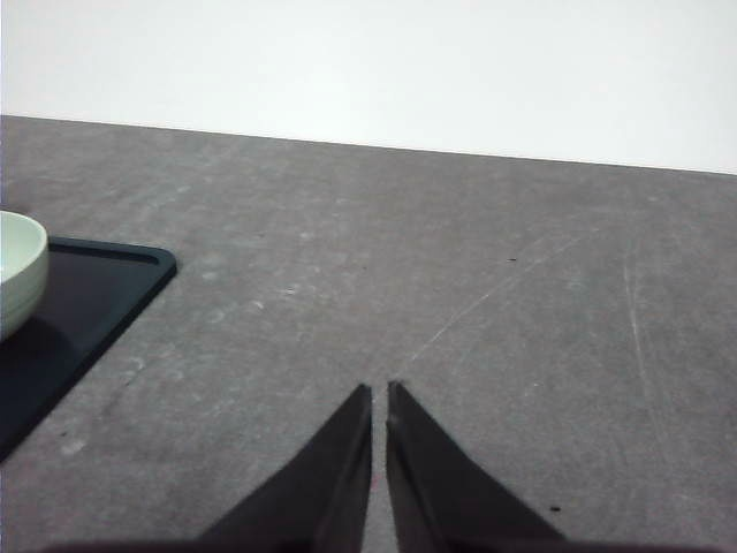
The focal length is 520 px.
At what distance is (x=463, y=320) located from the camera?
37.6 centimetres

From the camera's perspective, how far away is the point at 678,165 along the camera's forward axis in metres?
0.676

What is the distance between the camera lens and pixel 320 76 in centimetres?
67.2

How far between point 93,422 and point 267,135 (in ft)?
1.706

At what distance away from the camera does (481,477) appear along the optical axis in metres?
0.082

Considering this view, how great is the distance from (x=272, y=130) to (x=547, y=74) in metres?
0.364

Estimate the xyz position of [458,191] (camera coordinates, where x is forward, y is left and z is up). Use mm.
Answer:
(590, -91, 94)

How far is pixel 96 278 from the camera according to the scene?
39.3 cm

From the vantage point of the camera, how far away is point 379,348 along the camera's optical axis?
34.5 centimetres

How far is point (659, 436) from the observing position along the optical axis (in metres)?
0.292

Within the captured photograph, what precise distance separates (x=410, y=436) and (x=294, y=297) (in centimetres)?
30.4

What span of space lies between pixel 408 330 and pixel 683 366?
0.598 ft

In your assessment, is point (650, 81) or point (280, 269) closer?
point (280, 269)

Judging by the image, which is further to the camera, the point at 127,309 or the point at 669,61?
the point at 669,61

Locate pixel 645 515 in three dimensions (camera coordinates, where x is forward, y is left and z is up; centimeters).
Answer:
(24.9, -12.7, -11.4)

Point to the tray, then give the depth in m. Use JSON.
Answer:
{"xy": [92, 294], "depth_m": 0.374}

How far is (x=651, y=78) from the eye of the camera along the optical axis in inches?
24.69

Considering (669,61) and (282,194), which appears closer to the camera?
(282,194)
